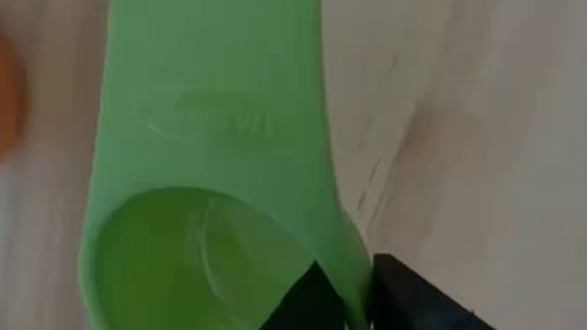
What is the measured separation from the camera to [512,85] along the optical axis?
185mm

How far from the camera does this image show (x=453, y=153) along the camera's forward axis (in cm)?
19.4

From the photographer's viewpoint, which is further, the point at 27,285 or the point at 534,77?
the point at 27,285

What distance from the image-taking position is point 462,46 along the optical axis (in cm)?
18.5

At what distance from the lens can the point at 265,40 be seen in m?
0.099

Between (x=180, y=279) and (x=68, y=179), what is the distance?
0.446 feet

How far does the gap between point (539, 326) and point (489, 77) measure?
110 millimetres

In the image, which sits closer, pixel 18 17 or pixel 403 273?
pixel 403 273

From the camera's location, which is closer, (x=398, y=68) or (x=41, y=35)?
(x=398, y=68)

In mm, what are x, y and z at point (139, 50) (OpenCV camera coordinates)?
(-32, -24, 106)

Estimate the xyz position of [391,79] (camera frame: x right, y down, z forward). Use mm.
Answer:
(38, -33, 192)

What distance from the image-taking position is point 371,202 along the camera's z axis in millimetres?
204

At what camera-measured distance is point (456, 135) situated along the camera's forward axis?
0.632ft

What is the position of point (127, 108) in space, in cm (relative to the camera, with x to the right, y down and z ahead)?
(-3.6, -1.2, 11.0)

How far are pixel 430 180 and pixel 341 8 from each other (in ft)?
0.251

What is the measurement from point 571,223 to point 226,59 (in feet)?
0.533

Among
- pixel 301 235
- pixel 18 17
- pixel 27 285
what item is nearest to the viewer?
pixel 301 235

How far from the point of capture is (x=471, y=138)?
0.192 metres

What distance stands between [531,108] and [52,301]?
234mm

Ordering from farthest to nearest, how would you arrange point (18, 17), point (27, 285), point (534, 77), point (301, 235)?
1. point (27, 285)
2. point (18, 17)
3. point (534, 77)
4. point (301, 235)

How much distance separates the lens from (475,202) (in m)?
0.197

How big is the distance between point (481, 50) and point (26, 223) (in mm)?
214

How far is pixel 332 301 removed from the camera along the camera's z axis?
0.256 feet
